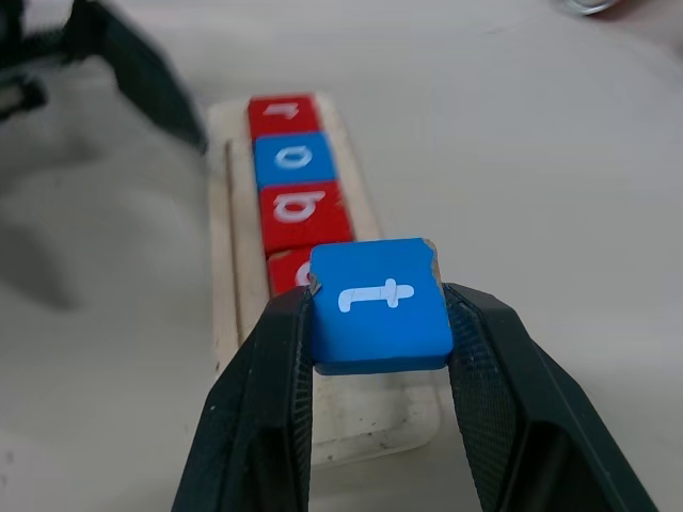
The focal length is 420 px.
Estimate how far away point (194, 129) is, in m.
0.15
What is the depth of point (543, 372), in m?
0.07
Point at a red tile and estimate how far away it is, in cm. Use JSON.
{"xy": [288, 267], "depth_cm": 13.8}
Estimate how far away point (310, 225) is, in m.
0.15
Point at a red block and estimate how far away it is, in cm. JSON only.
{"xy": [302, 216], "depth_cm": 15.3}
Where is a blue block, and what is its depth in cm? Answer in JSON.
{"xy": [380, 315], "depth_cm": 8.9}
